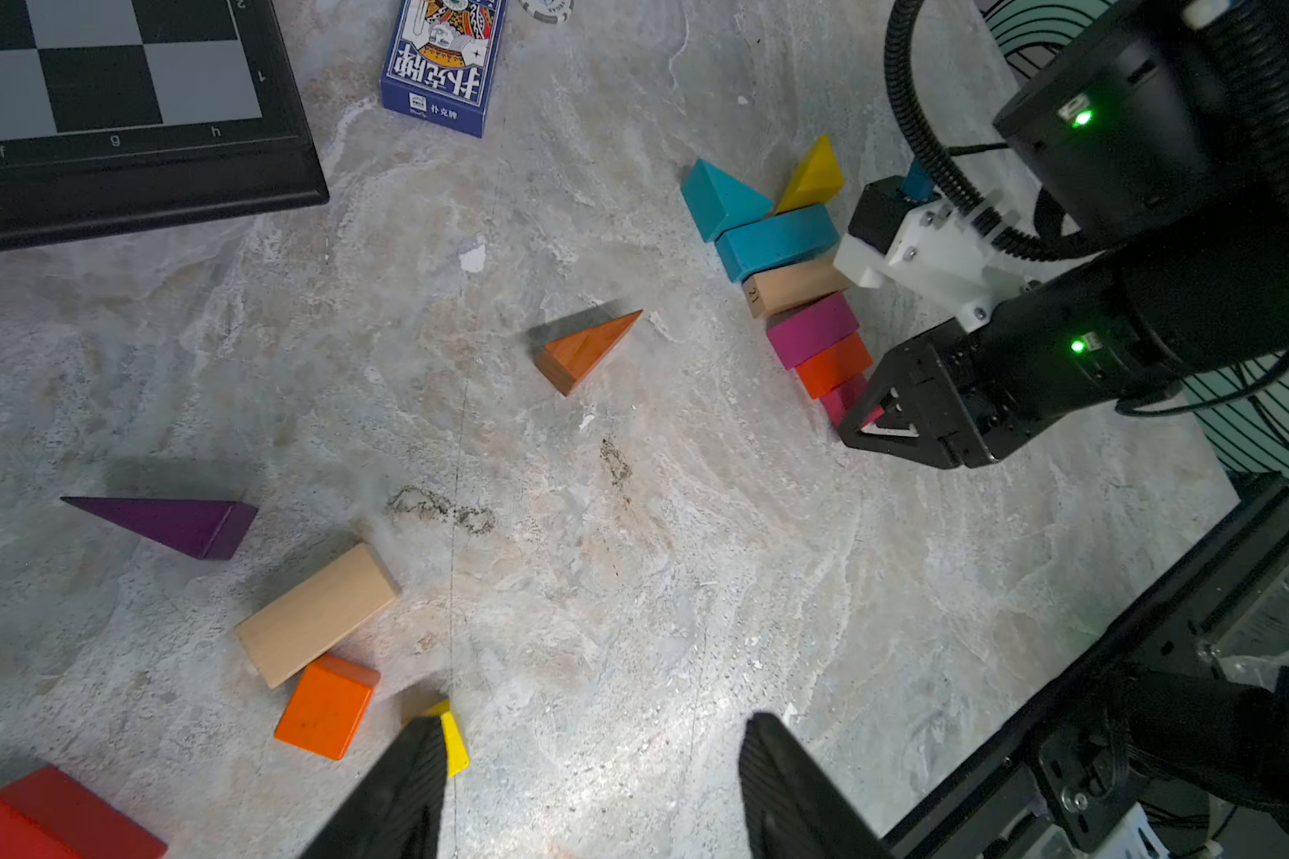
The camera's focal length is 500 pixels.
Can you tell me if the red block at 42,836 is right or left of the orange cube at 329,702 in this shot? left
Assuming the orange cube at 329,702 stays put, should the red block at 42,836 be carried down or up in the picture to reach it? up
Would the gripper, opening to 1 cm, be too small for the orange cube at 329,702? yep
